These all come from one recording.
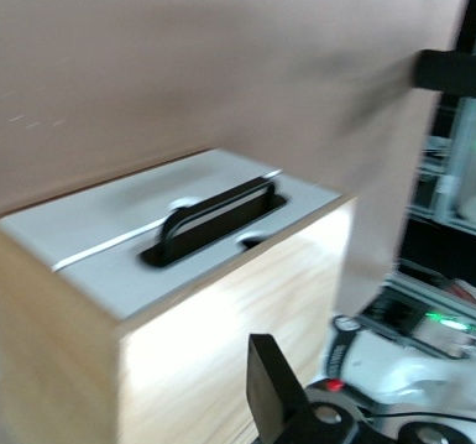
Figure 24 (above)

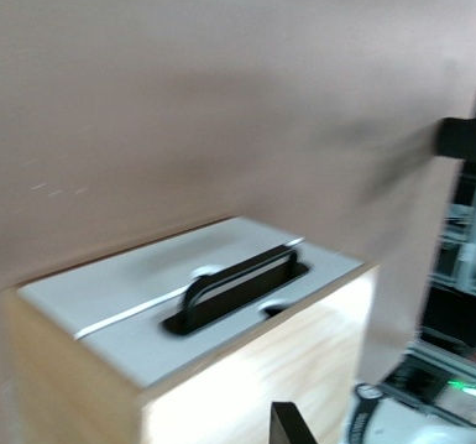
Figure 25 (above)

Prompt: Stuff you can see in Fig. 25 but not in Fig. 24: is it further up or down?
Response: Up

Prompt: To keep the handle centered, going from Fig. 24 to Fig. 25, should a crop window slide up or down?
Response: Down

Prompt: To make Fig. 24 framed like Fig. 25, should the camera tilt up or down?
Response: Up

